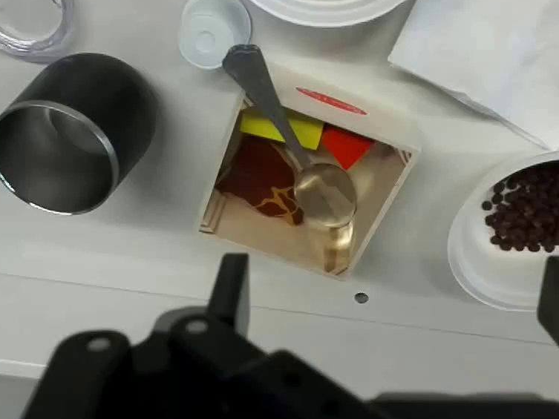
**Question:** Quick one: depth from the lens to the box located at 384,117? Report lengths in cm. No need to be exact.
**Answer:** 41 centimetres

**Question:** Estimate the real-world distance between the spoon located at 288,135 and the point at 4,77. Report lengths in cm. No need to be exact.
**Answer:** 23 centimetres

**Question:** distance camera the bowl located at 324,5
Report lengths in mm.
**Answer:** 343 millimetres

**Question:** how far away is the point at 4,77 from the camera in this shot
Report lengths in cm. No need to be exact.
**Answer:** 43 centimetres

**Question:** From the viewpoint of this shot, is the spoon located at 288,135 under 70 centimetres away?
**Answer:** yes

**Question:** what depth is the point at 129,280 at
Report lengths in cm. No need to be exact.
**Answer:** 55 centimetres

